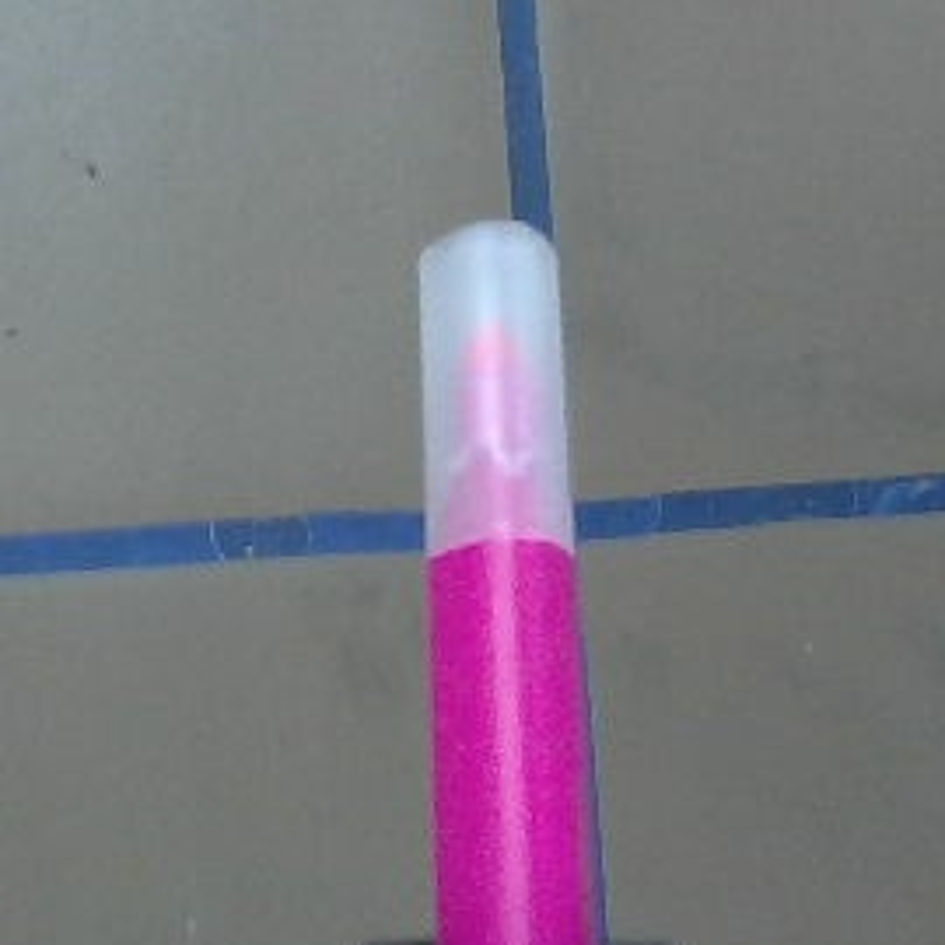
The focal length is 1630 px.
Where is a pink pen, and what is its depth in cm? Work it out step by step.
Position in the image: (512, 789)
Opposite edges: (435, 768), (586, 762)
Size in pixels = sqrt((586 - 435)^2 + (768 - 762)^2) = 151 px
True size: about 1.5 cm
Depth = focal length * true size / size in pixels = 1630 * 1.5 / 151 = 16.2 cm
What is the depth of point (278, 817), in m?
0.396
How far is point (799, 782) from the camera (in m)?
0.407
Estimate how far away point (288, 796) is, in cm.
39.7
